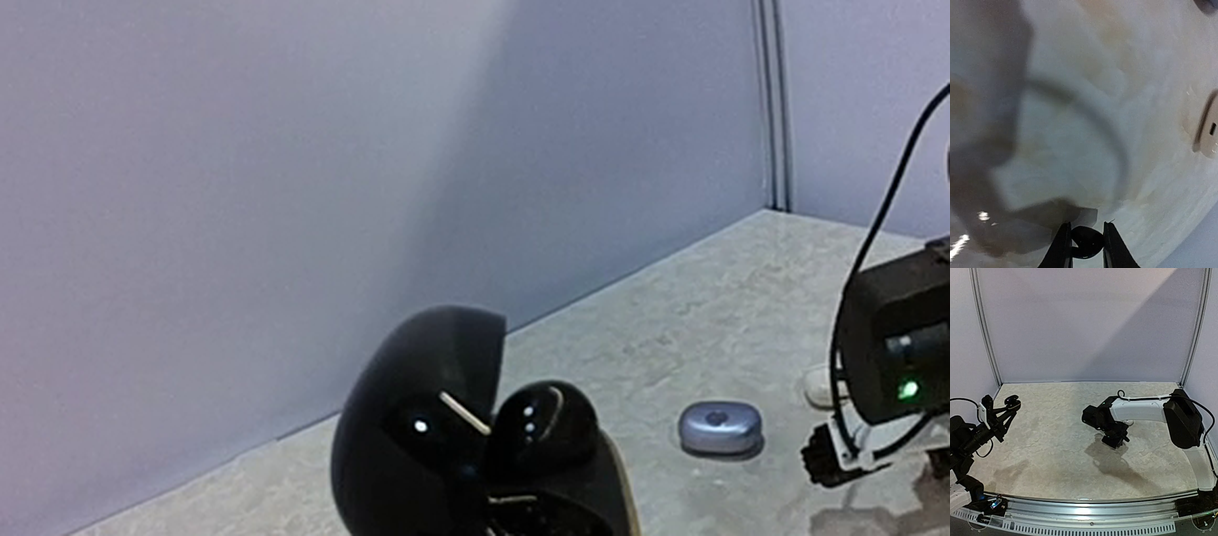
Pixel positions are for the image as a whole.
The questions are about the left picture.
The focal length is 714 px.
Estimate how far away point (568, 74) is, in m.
0.757
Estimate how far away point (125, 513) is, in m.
0.516
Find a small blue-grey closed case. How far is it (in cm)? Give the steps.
Location: (722, 429)
Opposite edges: (678, 430), (762, 430)
Apparent size = 762 - 678 = 84 px
True size: about 6.3 cm
Depth = focal length * true size / apparent size = 714 * 6.3 / 84 = 53.5 cm
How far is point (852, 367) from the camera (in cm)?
31.2
